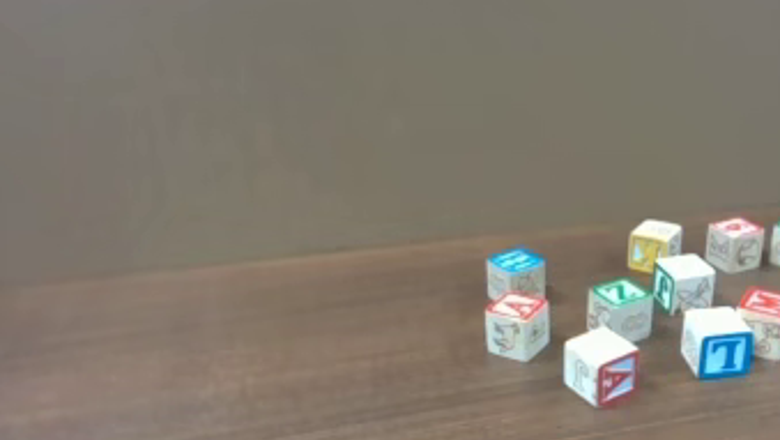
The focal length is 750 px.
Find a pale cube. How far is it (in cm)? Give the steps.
Location: (716, 330)
Opposite edges: (682, 343), (753, 343)
Span in pixels = 753 - 682 = 71 px
Physical span ≈ 4.0 cm
Distance = focal length · physical span / span in pixels = 750 · 4.0 / 71 = 42.3 cm
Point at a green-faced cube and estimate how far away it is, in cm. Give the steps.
Location: (617, 302)
Opposite edges: (590, 298), (652, 317)
Span in pixels = √((652 - 590)² + (317 - 298)²) = 65 px
Physical span ≈ 4.0 cm
Distance = focal length · physical span / span in pixels = 750 · 4.0 / 65 = 46.2 cm
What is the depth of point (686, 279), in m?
0.482
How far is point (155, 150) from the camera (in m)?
0.557
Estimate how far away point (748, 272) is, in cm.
54.7
